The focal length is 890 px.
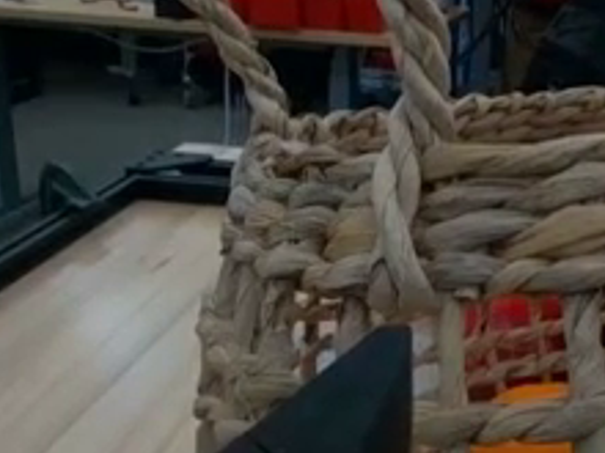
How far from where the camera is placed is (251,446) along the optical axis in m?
0.07

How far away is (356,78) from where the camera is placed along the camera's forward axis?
2336 mm

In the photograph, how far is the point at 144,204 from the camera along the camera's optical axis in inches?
32.17

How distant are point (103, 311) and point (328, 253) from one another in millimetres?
448

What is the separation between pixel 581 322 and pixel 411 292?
0.03m

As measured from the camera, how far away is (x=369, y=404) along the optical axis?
0.08 meters

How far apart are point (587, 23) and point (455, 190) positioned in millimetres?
528

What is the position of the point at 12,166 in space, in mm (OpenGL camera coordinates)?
(-922, 197, -3087)

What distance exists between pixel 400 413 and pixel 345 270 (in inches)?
3.35

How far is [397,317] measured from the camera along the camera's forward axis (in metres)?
0.17

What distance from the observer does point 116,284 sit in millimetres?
654

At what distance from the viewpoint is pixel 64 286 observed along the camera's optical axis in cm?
65.1

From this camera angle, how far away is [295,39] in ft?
6.80

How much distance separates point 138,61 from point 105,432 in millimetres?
3620

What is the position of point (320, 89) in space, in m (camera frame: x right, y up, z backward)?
(0.056, 0.374, -2.452)

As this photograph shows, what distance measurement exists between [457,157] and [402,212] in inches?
0.64

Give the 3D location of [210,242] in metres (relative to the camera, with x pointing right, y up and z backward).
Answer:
(-0.069, -0.013, -0.721)

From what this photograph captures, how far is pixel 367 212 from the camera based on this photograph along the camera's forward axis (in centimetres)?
18.5
